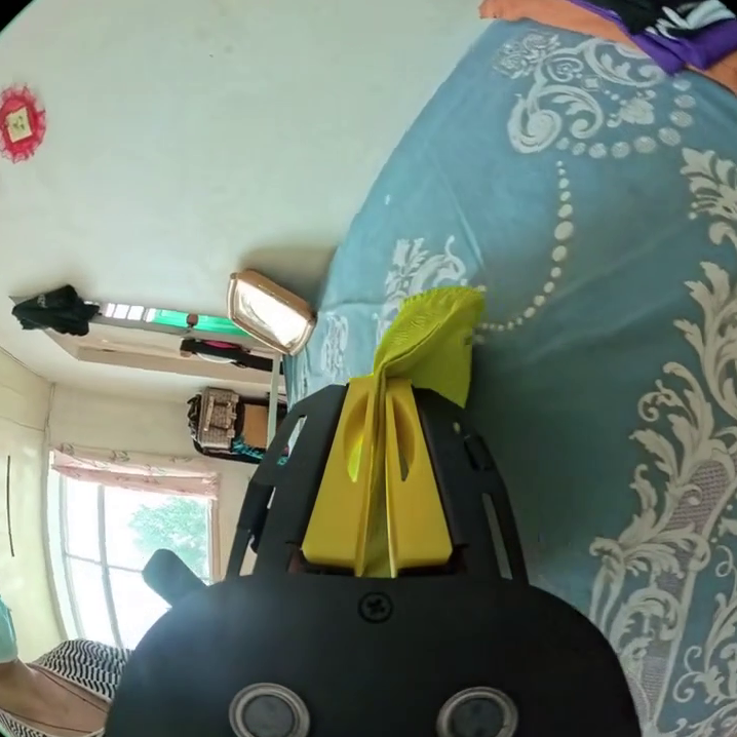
Relative to the camera, the point at <176, 361> sits at a depth of 207.8 centimeters.
From where the picture was taken, the point at <569, 309> is about 20.3 centimeters away.
When the point at <132, 438> and the point at <312, 223> are compared by camera distance, the farther is the point at <132, 438>.
The photo places the point at <413, 172> at a depth of 48.0 centimeters.
The camera depth at the point at <440, 147> is 40.1 centimeters.
In camera coordinates, the point at <327, 188> has a depth of 69.2 centimeters.
From the point at <413, 172> to the point at <327, 188> it is 30.8 centimeters.
The estimated distance from the point at <569, 309> to the point at <312, 223> is 79.9 centimeters.
